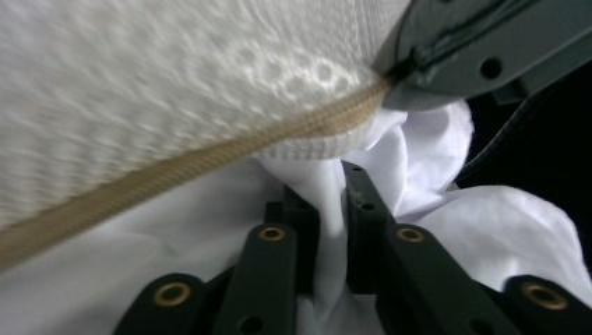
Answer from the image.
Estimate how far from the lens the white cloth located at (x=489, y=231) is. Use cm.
Estimated at 11.9 centimeters.

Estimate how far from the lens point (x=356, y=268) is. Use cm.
Estimated at 7.8 centimeters.

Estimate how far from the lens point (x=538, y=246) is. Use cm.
Estimated at 11.1 centimeters.

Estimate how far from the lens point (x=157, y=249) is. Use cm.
Estimated at 9.8 centimeters.

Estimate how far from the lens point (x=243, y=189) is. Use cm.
Estimated at 11.2 centimeters.

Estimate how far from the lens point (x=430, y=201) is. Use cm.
Estimated at 13.1 centimeters.

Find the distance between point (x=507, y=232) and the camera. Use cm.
I'd estimate 11.8 centimeters.

